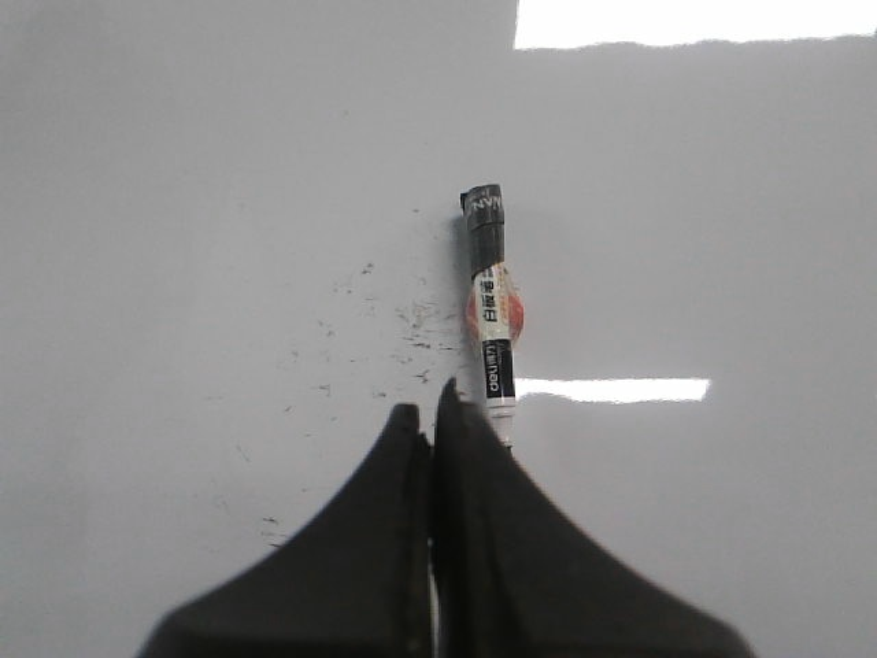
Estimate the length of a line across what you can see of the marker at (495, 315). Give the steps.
True size ~ 2.8 cm
Edge pixels: (467, 317), (522, 314)
Size in pixels = sqrt((522 - 467)**2 + (317 - 314)**2) = 55 px
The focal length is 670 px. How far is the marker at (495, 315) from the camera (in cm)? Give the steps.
Distance = focal length * true size / size in pixels = 670 * 2.8 / 55 = 34.1 cm
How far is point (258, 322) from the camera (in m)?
0.35
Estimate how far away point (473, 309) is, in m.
0.34
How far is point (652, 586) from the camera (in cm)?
6.2
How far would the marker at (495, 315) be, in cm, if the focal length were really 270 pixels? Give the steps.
Distance = focal length * true size / size in pixels = 270 * 2.8 / 55 = 13.7 cm
